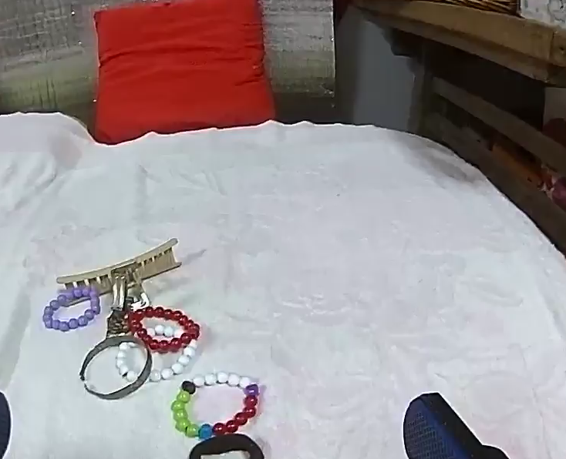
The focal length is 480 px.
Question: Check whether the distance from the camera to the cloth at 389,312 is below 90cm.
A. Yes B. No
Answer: A

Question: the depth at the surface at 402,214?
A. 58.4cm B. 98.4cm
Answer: A

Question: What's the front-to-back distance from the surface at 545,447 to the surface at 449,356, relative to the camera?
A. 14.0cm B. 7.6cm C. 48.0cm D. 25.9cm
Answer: B

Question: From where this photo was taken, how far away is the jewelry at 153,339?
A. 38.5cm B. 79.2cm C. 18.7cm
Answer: A

